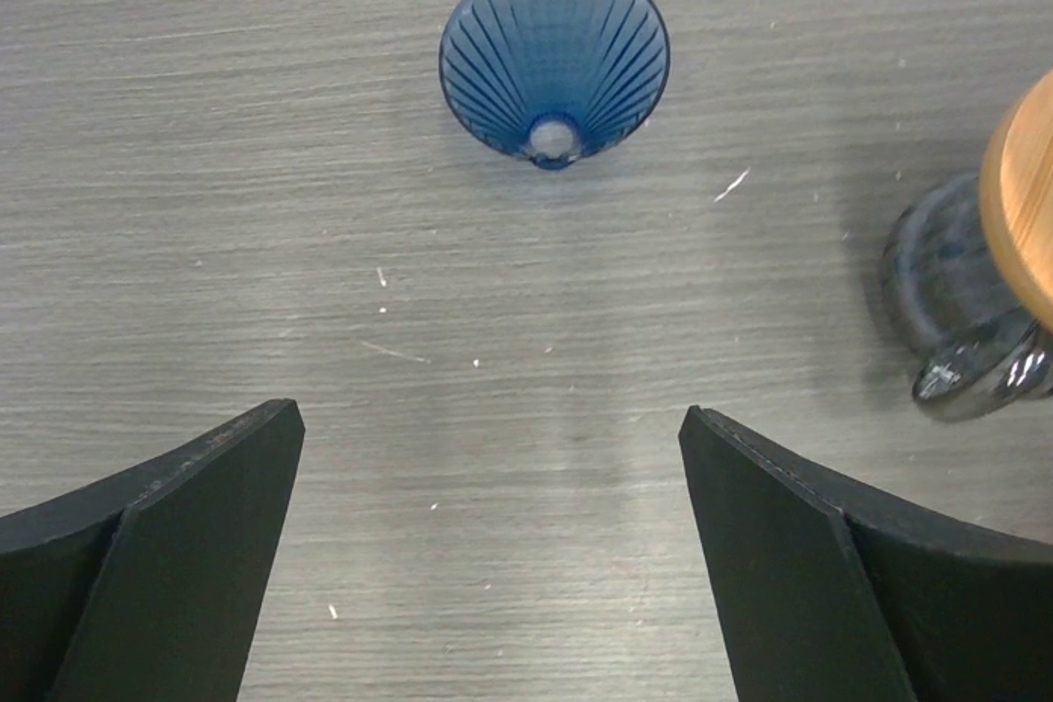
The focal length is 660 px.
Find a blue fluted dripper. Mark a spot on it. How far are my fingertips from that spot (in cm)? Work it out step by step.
Where the fingertips would meet: at (486, 421), depth ≈ 14.9 cm
Blue fluted dripper: at (552, 44), depth ≈ 30.0 cm
Forward = object depth − fingertip depth = 30.0 − 14.9 = 15.1 cm
Right of the fingertips ≈ 2.8 cm
Down from the fingertips ≈ -15.5 cm
Total distance = √(forward² + right² + down²) = √(15.1² + 2.8² + (-15.5)²) = 21.8 cm
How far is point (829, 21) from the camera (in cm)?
34.8
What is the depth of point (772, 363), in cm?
31.8
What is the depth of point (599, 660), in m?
0.301
